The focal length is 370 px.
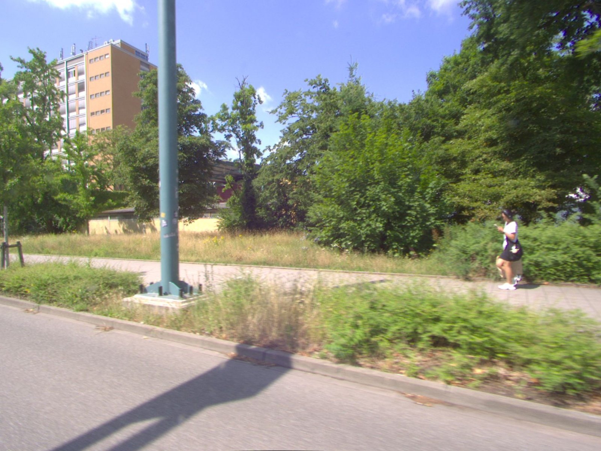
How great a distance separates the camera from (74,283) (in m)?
7.34

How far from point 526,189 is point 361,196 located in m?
7.85

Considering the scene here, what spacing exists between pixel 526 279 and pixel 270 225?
829 inches

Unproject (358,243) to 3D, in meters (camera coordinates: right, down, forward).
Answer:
(2.03, 0.61, 13.07)

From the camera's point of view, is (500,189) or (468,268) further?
(500,189)

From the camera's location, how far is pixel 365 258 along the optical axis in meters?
11.9

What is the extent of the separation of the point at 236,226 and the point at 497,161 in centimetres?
1908

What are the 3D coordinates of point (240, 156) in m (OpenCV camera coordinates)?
(-4.36, -4.85, 26.69)

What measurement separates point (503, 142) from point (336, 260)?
11723 mm

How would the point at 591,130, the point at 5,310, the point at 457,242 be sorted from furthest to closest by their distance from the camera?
the point at 591,130
the point at 457,242
the point at 5,310

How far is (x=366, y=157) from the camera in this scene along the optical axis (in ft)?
44.8

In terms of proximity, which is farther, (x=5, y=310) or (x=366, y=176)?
(x=366, y=176)

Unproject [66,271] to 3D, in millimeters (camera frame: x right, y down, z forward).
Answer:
(-5158, 976, 7801)

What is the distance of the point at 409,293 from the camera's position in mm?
4962

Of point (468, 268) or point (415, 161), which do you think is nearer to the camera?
point (468, 268)

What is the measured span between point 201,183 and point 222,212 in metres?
8.65

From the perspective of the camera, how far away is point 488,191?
54.6 feet

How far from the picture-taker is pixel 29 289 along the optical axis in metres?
7.47

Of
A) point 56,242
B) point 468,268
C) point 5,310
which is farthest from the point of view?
point 56,242

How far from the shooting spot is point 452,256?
411 inches

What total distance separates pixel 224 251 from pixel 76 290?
315 inches

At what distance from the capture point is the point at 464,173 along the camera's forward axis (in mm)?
18631

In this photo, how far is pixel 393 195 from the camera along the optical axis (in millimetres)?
13425
